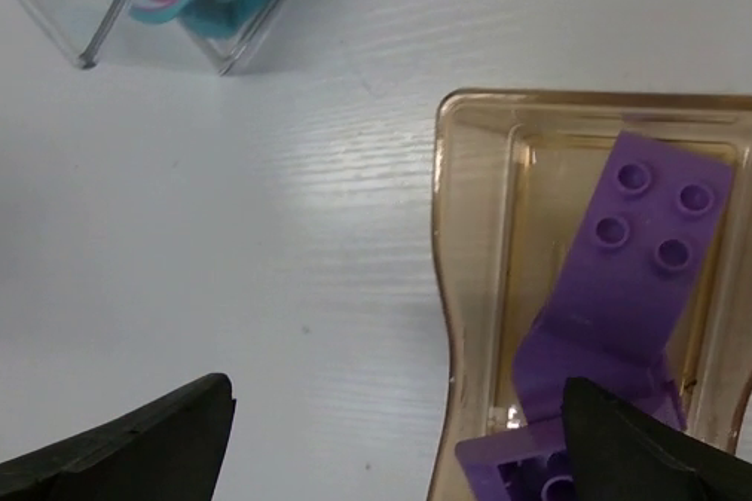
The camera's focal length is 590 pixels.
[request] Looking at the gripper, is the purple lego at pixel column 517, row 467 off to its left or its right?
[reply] Right.
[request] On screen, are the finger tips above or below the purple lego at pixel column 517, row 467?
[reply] Above.
